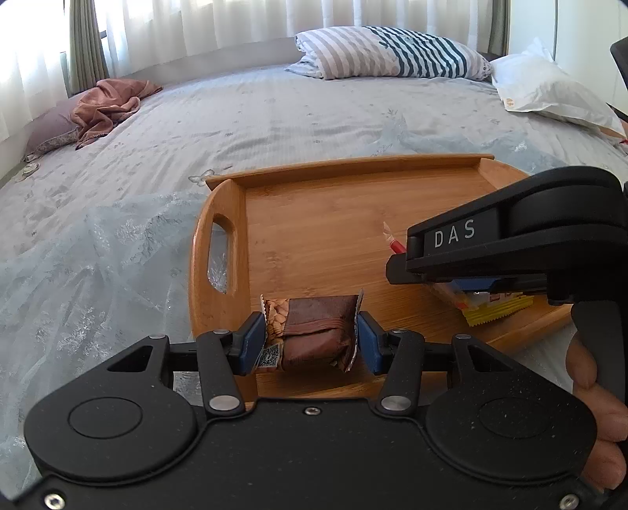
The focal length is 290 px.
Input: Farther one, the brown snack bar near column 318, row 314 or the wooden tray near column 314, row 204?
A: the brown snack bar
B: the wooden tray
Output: B
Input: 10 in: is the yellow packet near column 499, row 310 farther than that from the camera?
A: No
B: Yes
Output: A
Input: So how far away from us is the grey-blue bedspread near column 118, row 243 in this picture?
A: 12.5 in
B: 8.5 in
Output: B
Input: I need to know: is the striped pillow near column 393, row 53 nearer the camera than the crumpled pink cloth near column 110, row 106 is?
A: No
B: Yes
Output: A
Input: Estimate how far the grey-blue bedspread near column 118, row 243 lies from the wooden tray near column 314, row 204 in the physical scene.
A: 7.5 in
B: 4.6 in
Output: A
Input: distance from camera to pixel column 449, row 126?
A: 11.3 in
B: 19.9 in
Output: B
